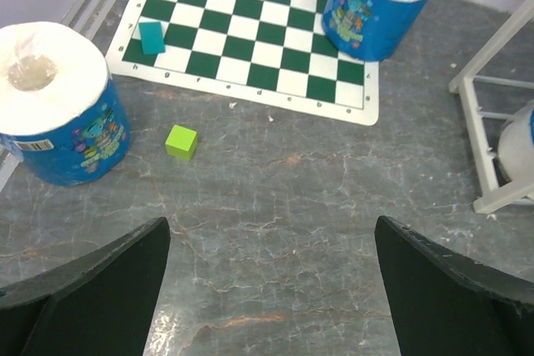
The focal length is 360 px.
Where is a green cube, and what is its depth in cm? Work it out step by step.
Position in the image: (182, 142)
Endpoints: (176, 158), (186, 127)
Size in the image = √((186 - 176)² + (158 - 127)²) = 33 px
Real size ≈ 3.4 cm
Depth = focal length · real size / size in the image = 360 · 3.4 / 33 = 37.1 cm
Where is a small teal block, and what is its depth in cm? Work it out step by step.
Position in the image: (152, 38)
Endpoints: (149, 22), (154, 54)
Size in the image = √((154 - 149)² + (54 - 22)²) = 32 px
Real size ≈ 3.6 cm
Depth = focal length · real size / size in the image = 360 · 3.6 / 32 = 40.5 cm
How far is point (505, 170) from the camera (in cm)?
41.7
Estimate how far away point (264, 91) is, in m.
0.435
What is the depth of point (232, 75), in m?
0.437
